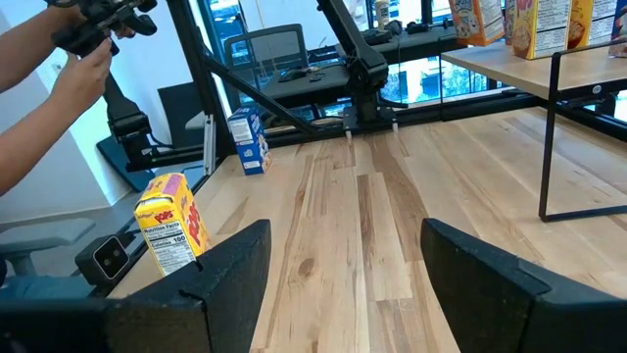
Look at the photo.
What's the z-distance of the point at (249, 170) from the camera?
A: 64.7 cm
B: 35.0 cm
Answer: A: 64.7 cm
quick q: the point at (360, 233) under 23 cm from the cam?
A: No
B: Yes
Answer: A: No
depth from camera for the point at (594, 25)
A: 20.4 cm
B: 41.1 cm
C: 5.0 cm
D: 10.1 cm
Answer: B: 41.1 cm
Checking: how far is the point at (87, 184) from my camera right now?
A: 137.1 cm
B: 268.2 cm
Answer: B: 268.2 cm
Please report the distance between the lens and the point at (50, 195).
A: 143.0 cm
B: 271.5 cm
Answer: B: 271.5 cm
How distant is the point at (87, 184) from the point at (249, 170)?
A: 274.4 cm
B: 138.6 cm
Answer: A: 274.4 cm
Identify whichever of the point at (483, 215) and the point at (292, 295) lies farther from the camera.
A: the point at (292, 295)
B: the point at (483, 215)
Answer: B: the point at (483, 215)
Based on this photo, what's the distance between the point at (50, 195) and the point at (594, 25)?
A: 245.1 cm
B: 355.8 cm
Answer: B: 355.8 cm
